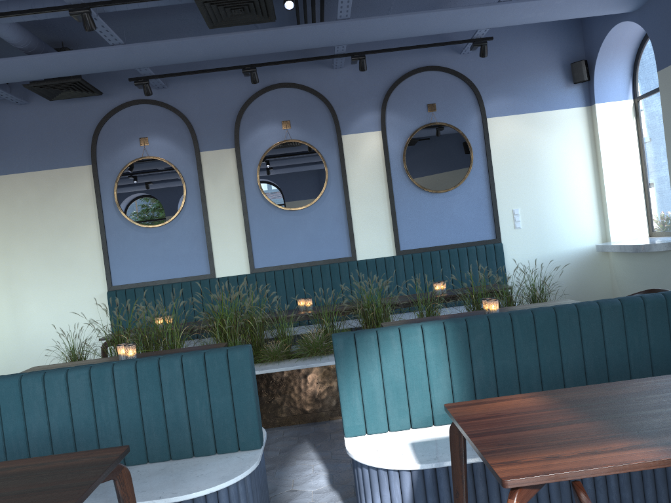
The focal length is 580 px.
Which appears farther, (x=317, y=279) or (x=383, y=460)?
(x=317, y=279)

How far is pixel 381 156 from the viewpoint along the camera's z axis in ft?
23.2

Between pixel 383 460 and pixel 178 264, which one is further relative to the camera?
pixel 178 264

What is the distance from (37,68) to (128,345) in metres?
3.22

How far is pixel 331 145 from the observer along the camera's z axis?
7.04 meters

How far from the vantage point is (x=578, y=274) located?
7143 millimetres

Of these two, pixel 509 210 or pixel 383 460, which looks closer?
pixel 383 460

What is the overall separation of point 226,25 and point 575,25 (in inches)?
174

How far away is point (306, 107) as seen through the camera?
703 centimetres

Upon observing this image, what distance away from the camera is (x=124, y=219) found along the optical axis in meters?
6.99

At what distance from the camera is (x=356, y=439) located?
2783 mm

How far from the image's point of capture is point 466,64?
23.2ft

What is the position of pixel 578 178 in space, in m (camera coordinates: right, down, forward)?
(2.98, -0.90, 7.13)

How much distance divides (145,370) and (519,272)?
17.7 ft

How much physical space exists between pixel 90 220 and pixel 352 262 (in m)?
3.19

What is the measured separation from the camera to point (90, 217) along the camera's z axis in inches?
275

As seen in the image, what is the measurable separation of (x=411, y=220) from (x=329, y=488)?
13.9ft

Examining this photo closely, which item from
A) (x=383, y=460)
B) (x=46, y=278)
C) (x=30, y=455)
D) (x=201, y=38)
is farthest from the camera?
(x=46, y=278)

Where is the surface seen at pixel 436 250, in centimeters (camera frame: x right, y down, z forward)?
(122, -1, 707)

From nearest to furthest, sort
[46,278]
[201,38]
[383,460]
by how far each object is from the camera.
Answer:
[383,460]
[201,38]
[46,278]

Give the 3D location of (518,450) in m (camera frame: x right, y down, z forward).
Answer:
(0.51, 0.56, 1.63)

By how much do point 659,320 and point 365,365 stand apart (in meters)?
1.46

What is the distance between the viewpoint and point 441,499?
95.1 inches
